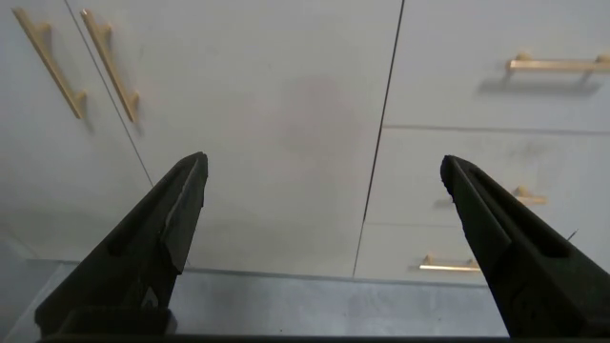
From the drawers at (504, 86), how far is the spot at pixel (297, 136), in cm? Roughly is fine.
28cm.
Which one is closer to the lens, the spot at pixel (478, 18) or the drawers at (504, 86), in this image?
The spot at pixel (478, 18).
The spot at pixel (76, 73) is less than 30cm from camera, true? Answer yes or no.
No.
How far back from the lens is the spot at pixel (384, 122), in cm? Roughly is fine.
43cm.
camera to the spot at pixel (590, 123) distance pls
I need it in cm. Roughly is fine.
42cm.
